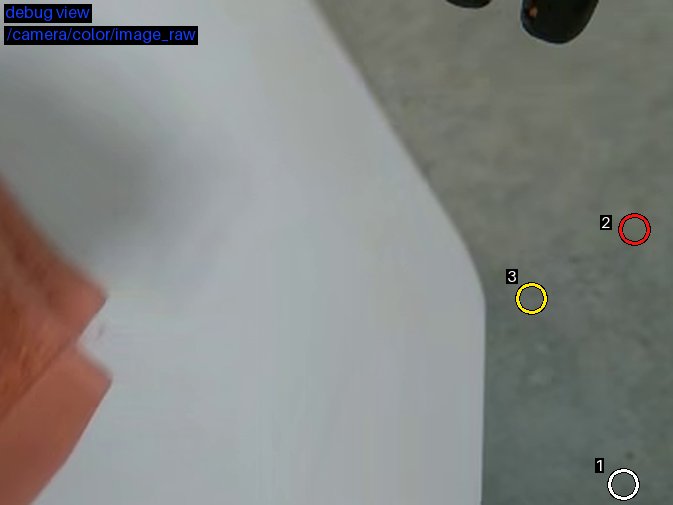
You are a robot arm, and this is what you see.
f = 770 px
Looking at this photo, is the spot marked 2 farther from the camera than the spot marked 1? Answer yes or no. no
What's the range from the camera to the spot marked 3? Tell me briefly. Depth: 644 millimeters.
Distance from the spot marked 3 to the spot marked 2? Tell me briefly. My estimate is 94 millimeters.
